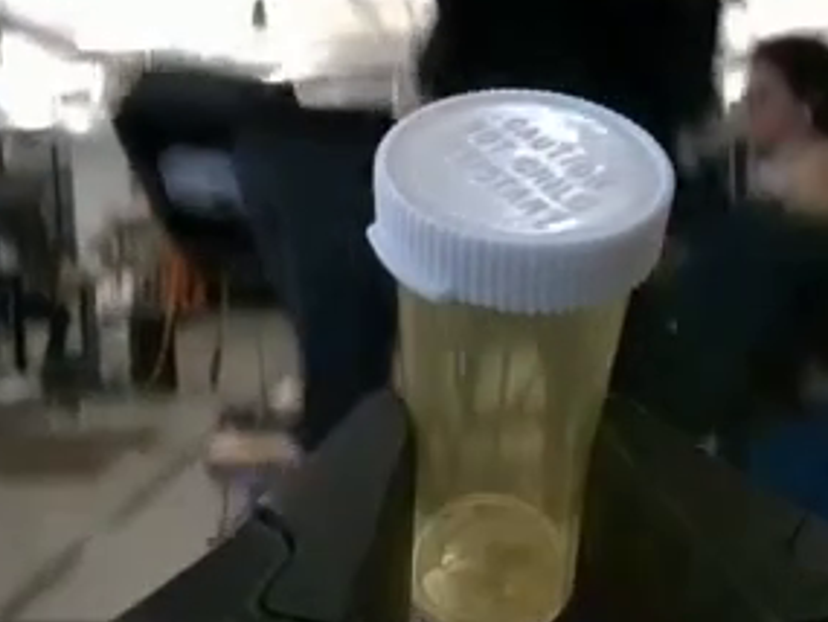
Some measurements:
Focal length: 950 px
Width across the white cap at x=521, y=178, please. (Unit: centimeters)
2.5
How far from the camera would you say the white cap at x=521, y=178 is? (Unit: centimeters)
8.3
